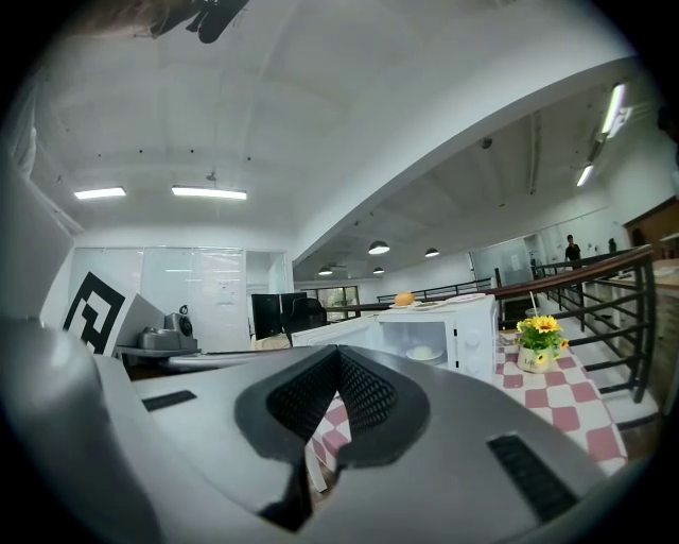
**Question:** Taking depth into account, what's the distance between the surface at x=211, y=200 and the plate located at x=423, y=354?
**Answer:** 14 ft

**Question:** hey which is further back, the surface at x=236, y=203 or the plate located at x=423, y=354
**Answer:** the surface at x=236, y=203

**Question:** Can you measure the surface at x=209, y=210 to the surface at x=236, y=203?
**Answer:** 2 ft

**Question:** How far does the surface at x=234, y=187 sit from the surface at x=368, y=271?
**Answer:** 17 ft

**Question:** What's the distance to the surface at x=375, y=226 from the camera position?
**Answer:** 15 ft

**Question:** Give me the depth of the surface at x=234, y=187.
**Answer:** 9 ft

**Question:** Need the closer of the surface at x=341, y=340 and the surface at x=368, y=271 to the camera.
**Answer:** the surface at x=341, y=340

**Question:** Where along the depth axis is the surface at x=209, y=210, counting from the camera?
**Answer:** 9 ft

